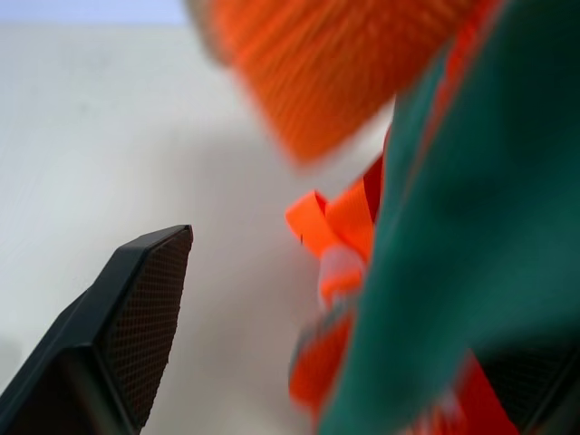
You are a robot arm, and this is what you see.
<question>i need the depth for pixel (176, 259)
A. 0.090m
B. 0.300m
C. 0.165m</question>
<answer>A. 0.090m</answer>
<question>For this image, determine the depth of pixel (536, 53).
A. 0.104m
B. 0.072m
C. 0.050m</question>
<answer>C. 0.050m</answer>
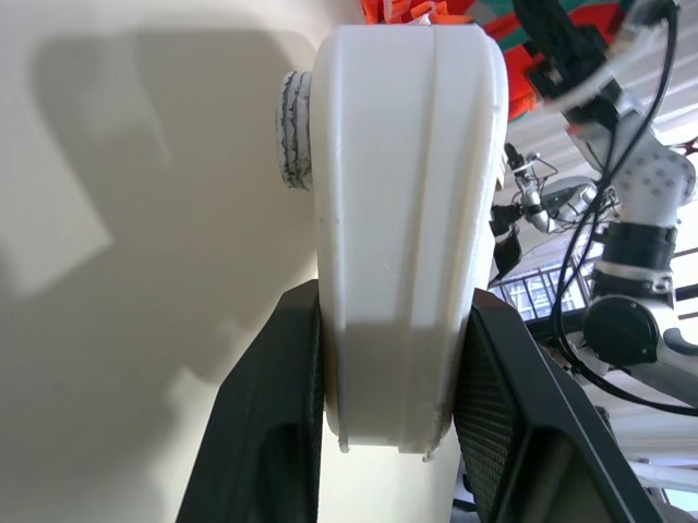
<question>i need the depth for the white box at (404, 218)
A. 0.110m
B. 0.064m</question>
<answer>B. 0.064m</answer>
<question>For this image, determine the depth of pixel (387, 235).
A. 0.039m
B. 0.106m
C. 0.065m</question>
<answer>C. 0.065m</answer>
